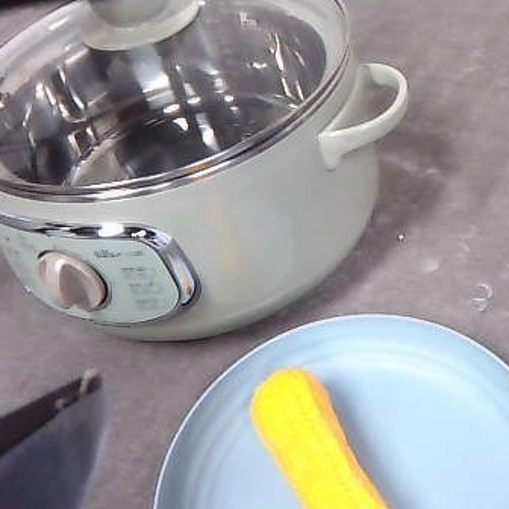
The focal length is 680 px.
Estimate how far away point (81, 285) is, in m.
0.353
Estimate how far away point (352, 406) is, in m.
0.386
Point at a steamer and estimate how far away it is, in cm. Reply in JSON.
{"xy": [229, 241], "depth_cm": 35.7}
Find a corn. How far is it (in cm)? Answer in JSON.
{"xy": [329, 476], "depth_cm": 32.8}
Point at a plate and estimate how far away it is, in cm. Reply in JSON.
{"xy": [487, 444], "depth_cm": 35.7}
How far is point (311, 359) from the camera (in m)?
0.400
